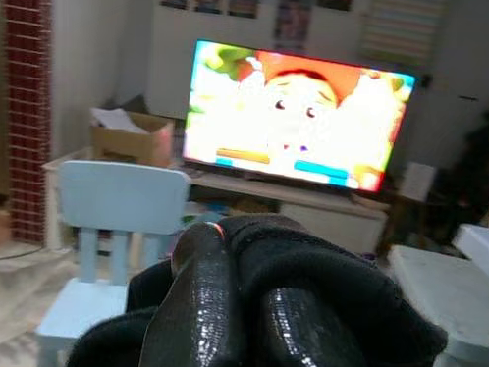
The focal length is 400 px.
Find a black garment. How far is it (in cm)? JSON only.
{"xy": [276, 257], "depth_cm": 6.8}
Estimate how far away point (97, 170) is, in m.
0.988
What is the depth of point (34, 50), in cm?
135.1
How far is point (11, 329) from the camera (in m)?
1.170
